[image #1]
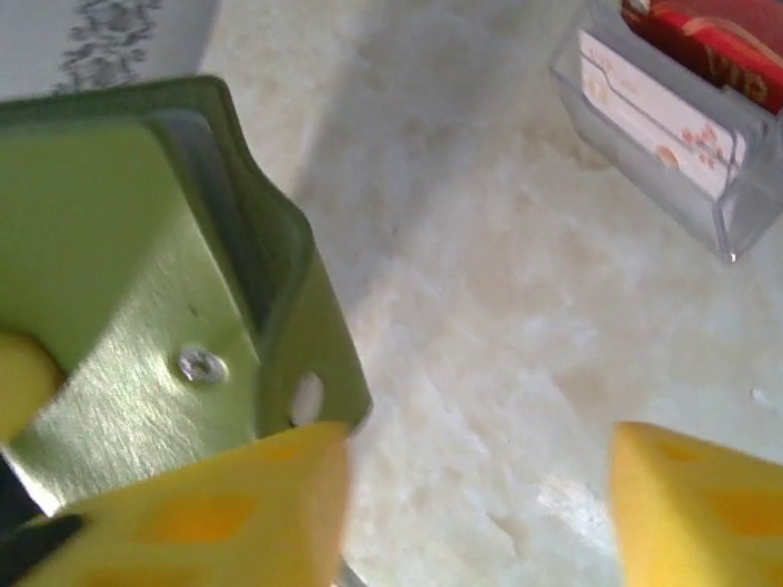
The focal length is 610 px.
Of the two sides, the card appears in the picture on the right.
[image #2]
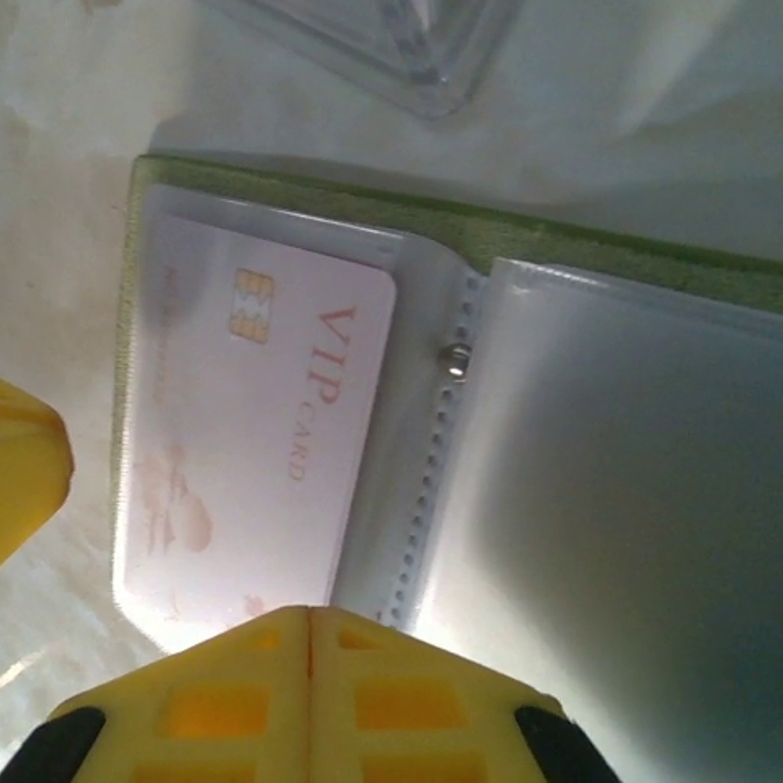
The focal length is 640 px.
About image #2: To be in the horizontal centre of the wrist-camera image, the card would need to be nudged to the right.
